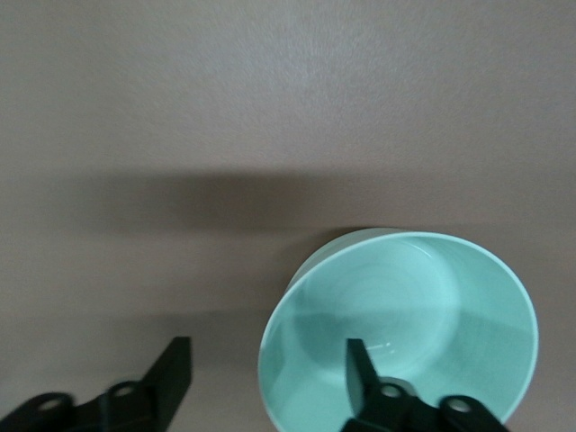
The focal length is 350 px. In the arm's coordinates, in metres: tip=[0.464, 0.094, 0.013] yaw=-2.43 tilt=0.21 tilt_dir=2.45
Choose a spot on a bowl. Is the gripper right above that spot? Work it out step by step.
Bowl: at (405, 333)
Spot straight below the gripper: (268, 351)
Error right in the picture ≈ 0.077 m
Error up in the picture ≈ -0.015 m, after correcting for the viewing angle (in raw pixels, the point is above the landing spot)
Picture right, in the arm's axes = (cos(yaw), sin(yaw)) = (cos(-2.43), sin(-2.43)) = (-0.757, -0.653)
Picture up, in the arm's axes = (-sin(yaw), cos(yaw)) = (0.653, -0.757)
Move = error right × picture right + error up × picture up = 0.077 × (-0.757, -0.653) + (-0.015) × (0.653, -0.757) = (-0.068, -0.039) m
Goal = tip + move = (0.464, 0.094) + (-0.068, -0.039) = (0.396, 0.055) m
Distance to move = √((-0.068)² + (-0.039)²) = 0.078 m
Lined up (within 0.02 m)? 0.078 ≥ 0.02, so no
